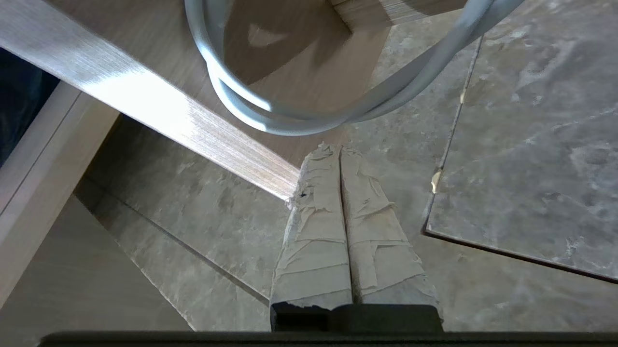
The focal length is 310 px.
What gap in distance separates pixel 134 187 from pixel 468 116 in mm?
576

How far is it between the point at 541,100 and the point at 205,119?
0.637 feet

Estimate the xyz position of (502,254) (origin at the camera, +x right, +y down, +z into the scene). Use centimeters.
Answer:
(10.3, 4.3, 16.4)

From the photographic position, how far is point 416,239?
0.200 meters

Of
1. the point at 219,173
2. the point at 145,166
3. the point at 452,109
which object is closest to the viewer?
the point at 452,109

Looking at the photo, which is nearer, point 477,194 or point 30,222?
point 477,194

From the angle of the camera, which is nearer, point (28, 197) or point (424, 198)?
point (424, 198)

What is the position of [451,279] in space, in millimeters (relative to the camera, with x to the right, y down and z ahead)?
(80, 60, 175)

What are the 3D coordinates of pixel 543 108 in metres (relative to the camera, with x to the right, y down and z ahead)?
(0.140, -0.039, 0.184)

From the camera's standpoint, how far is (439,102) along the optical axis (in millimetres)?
234

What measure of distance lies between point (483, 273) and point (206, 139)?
15.7 centimetres

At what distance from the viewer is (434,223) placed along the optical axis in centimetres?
19.5

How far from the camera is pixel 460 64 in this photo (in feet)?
0.776

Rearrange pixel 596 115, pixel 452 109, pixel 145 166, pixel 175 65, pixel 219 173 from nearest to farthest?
pixel 175 65, pixel 596 115, pixel 452 109, pixel 219 173, pixel 145 166

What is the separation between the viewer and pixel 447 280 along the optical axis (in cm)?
17.6

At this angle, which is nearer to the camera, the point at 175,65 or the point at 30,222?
the point at 175,65

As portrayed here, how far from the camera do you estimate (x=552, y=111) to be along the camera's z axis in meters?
0.180

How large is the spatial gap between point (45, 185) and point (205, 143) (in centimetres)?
46.9

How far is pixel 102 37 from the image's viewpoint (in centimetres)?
8.8

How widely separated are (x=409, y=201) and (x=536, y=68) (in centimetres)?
11.8

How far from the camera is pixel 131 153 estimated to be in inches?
27.09

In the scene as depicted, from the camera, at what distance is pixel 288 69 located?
0.135 metres

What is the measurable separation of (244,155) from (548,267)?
155 mm
